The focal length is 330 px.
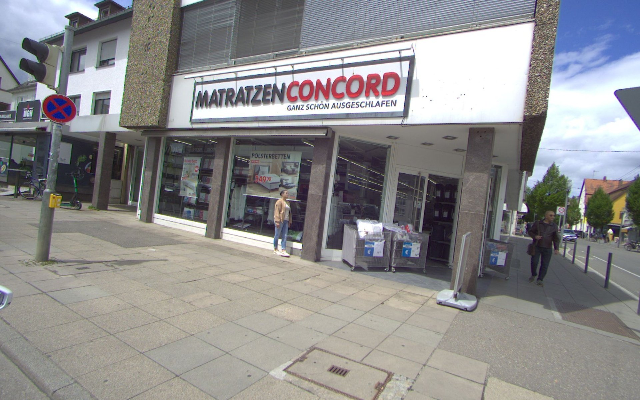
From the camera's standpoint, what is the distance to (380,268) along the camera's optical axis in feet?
23.8

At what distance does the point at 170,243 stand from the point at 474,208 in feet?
21.6

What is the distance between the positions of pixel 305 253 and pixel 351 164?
19.9 ft

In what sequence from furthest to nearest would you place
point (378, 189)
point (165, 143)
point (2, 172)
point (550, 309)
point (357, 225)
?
point (378, 189)
point (2, 172)
point (165, 143)
point (357, 225)
point (550, 309)

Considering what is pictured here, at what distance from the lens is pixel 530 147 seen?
653 centimetres

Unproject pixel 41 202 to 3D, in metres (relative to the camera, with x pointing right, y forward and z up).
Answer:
(-11.05, 12.98, 0.23)

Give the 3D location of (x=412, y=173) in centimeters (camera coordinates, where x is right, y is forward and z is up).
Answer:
(222, 802, 82)

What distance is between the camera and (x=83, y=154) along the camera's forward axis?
1471 centimetres

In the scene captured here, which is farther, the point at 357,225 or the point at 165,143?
the point at 165,143

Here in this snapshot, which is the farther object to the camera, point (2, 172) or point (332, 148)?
point (2, 172)

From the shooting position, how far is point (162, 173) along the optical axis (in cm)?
1102

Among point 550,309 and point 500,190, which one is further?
point 500,190

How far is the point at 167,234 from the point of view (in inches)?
350

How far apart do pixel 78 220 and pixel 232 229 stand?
4522 millimetres

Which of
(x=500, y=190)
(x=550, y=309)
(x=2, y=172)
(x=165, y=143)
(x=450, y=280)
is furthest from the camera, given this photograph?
(x=2, y=172)

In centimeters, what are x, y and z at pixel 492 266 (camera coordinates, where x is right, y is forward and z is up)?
(430, 825, -138)

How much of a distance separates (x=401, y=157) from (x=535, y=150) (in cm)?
275

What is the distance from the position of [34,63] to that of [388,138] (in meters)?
6.23

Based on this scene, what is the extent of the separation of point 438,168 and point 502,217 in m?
2.27

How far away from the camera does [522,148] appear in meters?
6.78

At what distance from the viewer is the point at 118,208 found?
46.2 feet

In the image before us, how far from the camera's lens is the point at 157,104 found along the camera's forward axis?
9.73 meters

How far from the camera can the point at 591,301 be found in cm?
684
